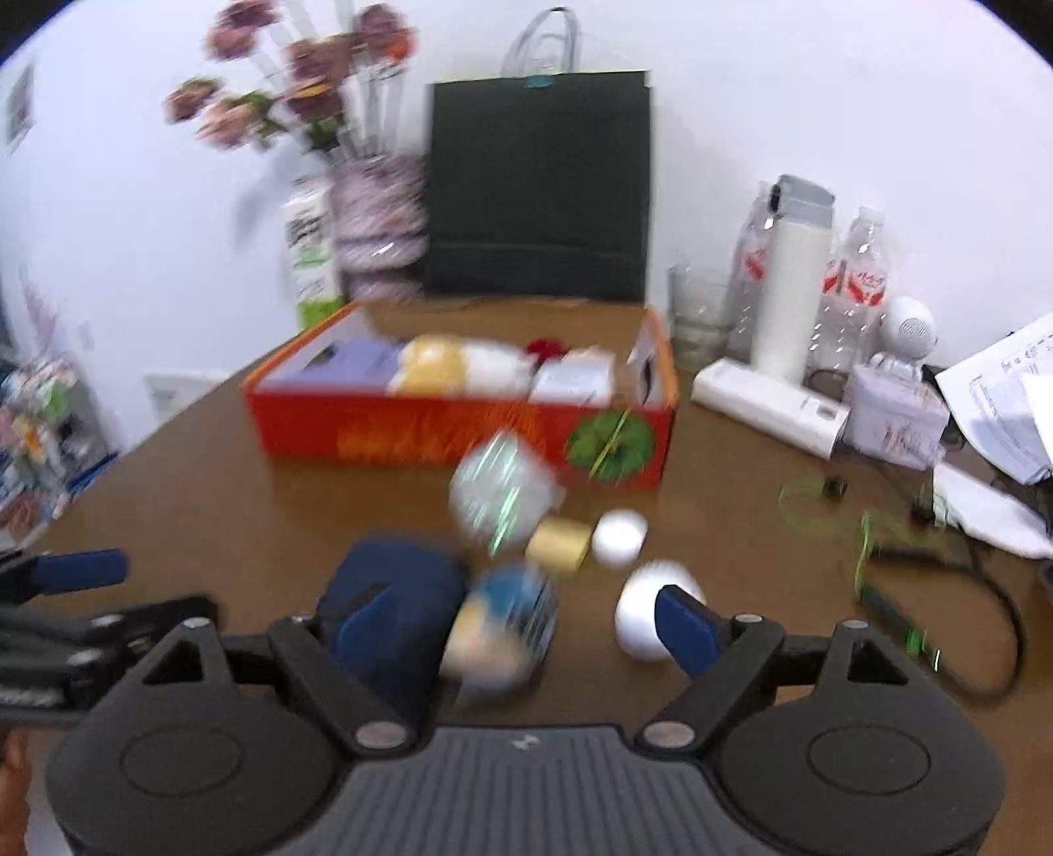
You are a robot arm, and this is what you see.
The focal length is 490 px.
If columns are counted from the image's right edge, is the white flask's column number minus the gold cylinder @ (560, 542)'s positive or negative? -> Negative
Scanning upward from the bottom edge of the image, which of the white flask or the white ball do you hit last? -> The white flask
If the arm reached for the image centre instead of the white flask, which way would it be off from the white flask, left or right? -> Left
